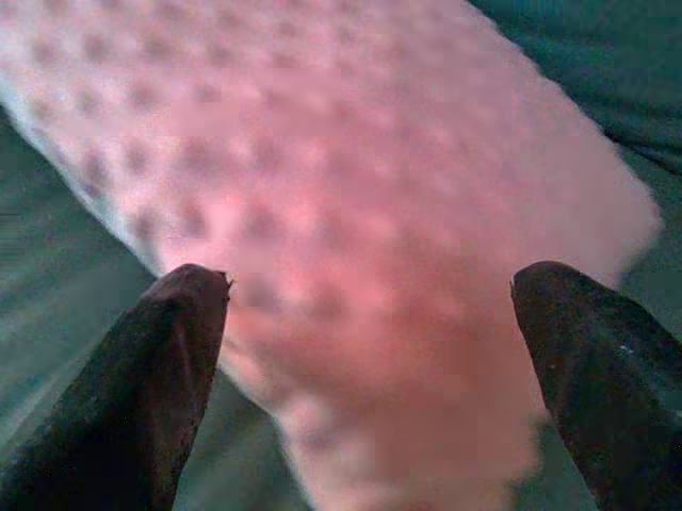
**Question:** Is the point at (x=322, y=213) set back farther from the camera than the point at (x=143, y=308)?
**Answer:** Yes

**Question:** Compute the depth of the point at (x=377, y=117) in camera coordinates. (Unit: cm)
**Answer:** Approximately 15 centimeters

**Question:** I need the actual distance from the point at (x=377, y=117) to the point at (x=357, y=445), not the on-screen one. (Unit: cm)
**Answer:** Approximately 10 centimeters

